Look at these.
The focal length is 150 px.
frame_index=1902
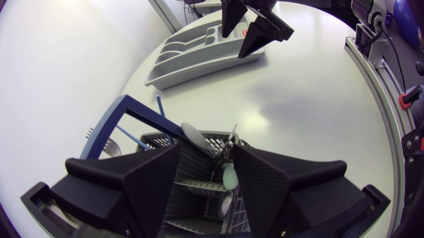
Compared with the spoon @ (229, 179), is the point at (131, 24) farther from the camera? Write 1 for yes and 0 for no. 1
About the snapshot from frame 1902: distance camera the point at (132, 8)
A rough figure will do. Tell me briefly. Close to 75 cm.
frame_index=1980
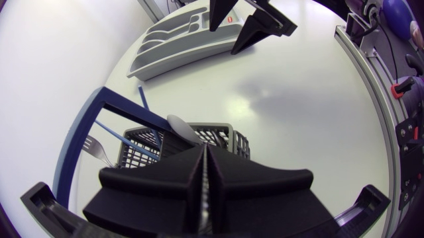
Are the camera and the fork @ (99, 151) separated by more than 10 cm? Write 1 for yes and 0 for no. 1
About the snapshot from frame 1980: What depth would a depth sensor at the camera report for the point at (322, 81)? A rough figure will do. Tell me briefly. Roughly 23 cm.
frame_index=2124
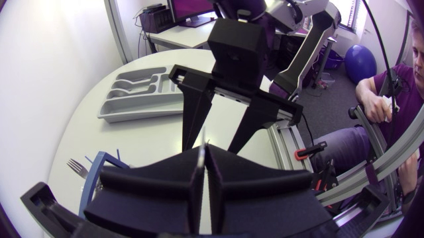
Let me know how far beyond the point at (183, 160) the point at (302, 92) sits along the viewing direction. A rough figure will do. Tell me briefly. By about 151 cm.
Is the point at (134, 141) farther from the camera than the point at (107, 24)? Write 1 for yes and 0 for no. 0
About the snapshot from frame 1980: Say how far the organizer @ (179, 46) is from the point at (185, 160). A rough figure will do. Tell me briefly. roughly 40 cm
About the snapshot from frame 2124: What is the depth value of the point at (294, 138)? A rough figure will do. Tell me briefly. I'd say 38 cm.
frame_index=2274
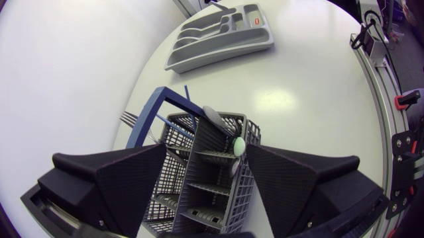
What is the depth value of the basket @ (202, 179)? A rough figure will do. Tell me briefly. 23 cm or so.
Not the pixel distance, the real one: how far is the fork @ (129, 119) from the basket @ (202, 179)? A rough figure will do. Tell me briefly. My estimate is 16 cm.
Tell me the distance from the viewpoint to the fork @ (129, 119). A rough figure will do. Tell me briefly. 24 cm or so.
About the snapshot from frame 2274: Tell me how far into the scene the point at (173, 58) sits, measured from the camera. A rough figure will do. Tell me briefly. It's roughly 52 cm from the lens.
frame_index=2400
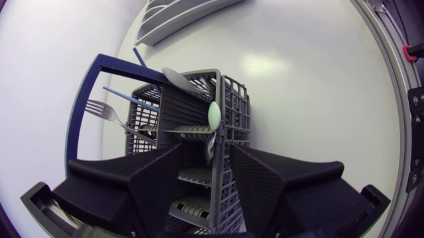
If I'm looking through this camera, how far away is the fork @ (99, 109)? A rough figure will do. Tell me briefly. The camera is 19 cm from the fork @ (99, 109).
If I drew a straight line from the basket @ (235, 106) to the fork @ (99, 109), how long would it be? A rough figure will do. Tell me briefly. Roughly 20 cm.
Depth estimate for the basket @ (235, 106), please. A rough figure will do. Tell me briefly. Roughly 16 cm from the viewpoint.
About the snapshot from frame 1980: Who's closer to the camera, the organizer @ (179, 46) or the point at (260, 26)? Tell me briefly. the point at (260, 26)
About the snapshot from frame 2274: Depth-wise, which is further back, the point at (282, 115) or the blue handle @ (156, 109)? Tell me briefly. The point at (282, 115) is further away.
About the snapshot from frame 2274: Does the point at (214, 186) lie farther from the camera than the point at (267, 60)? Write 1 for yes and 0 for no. 0
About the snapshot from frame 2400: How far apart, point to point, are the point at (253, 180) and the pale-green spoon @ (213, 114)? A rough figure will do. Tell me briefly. The distance is about 7 cm.
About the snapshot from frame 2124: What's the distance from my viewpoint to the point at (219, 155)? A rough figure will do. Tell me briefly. The point at (219, 155) sits about 8 cm away.
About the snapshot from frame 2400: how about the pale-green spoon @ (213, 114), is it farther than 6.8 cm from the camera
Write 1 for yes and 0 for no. 1
